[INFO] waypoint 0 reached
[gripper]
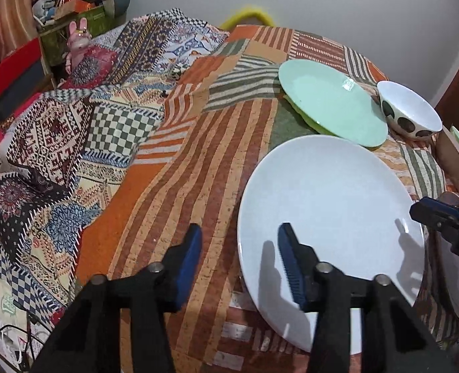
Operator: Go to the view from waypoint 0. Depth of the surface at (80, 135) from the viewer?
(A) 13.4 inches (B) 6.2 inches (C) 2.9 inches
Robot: (A) 13.4 inches
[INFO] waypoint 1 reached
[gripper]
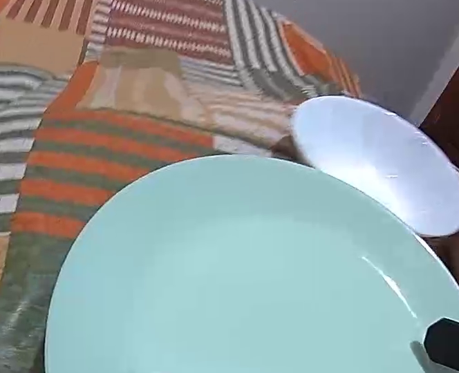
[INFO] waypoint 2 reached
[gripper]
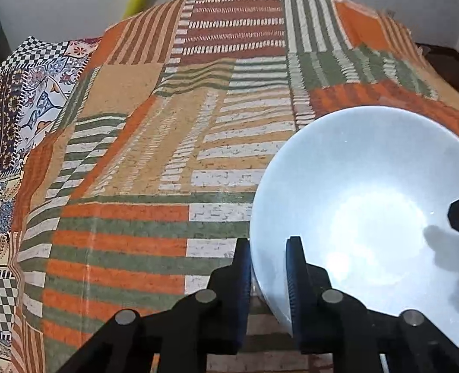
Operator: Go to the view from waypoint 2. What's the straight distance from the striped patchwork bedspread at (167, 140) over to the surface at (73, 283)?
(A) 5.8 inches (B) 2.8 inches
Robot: (A) 5.8 inches
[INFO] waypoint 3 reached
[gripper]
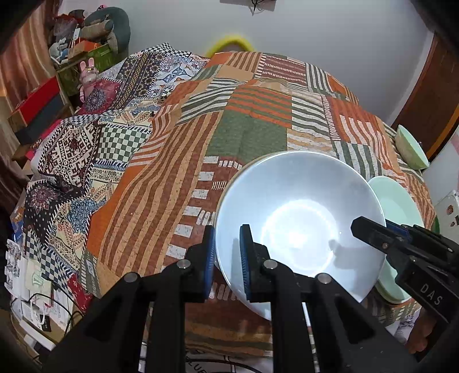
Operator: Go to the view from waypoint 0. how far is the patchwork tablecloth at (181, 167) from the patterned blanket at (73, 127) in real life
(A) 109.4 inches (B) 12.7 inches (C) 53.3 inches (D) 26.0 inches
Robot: (B) 12.7 inches
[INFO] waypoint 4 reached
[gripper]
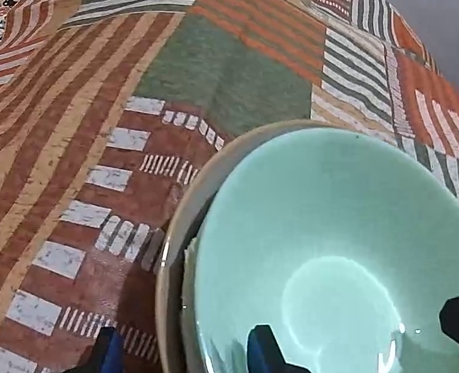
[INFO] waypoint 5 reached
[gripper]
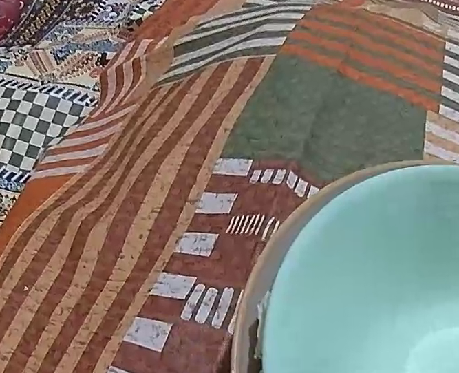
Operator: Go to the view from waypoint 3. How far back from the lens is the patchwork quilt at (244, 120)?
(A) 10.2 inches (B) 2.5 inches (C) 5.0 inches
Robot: (A) 10.2 inches
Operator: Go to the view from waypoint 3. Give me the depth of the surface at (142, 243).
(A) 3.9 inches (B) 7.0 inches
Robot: (B) 7.0 inches
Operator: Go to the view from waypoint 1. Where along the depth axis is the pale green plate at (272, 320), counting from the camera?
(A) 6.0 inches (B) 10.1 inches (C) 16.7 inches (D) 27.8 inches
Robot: (A) 6.0 inches
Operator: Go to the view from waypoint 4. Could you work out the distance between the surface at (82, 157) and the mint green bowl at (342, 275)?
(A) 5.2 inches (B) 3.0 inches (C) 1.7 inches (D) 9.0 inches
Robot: (A) 5.2 inches
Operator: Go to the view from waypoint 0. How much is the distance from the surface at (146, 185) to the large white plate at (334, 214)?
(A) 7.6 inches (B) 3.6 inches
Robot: (A) 7.6 inches
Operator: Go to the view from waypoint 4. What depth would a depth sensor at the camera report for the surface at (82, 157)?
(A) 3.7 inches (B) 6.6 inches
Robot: (B) 6.6 inches
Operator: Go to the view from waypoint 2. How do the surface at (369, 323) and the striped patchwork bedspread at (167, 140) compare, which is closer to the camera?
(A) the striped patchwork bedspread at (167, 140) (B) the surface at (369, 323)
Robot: (B) the surface at (369, 323)
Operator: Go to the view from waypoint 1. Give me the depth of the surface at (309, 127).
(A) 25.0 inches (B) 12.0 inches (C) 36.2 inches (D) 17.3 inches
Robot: (B) 12.0 inches
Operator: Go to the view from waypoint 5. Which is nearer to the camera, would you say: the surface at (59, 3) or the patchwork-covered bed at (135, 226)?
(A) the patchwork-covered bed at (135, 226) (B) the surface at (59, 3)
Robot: (A) the patchwork-covered bed at (135, 226)
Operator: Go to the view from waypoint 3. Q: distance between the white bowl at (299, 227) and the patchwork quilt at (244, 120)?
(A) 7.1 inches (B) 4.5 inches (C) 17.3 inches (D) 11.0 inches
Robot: (A) 7.1 inches
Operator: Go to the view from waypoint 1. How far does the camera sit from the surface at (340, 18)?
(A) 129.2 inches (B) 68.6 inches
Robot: (B) 68.6 inches
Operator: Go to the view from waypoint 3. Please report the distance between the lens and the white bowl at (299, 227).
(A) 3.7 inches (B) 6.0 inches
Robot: (B) 6.0 inches
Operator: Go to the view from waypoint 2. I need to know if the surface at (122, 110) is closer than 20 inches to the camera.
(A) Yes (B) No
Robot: (A) Yes
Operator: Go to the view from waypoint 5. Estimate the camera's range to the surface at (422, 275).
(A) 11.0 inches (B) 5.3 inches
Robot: (B) 5.3 inches
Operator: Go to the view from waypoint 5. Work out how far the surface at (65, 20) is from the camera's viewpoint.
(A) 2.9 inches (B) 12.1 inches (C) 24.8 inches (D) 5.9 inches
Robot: (C) 24.8 inches
